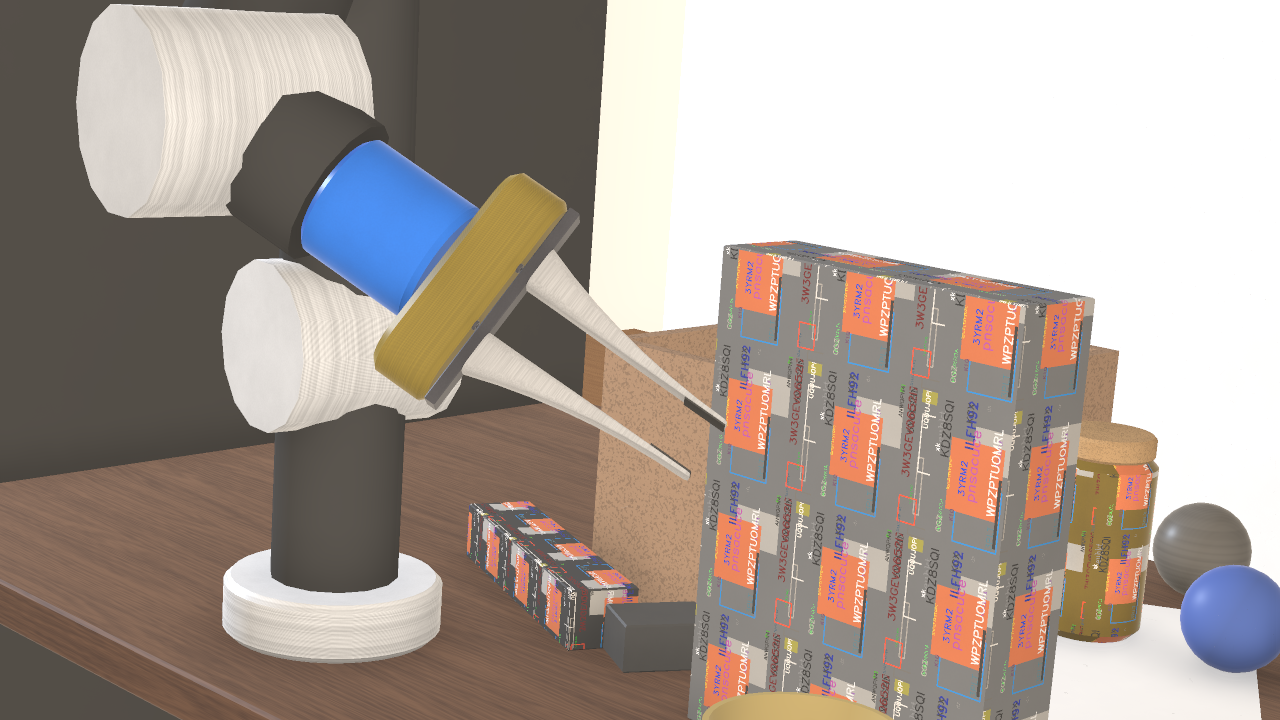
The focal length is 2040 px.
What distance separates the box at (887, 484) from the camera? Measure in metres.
Maybe 1.02 metres.

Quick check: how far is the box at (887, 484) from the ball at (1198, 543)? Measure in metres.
Just about 0.46 metres.

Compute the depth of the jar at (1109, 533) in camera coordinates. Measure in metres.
I'd estimate 1.29 metres.

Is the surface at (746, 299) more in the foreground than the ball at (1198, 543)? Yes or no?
Yes

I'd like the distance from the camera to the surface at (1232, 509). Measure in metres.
Its depth is about 1.62 metres.

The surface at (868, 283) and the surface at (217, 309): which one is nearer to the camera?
That's the surface at (868, 283).

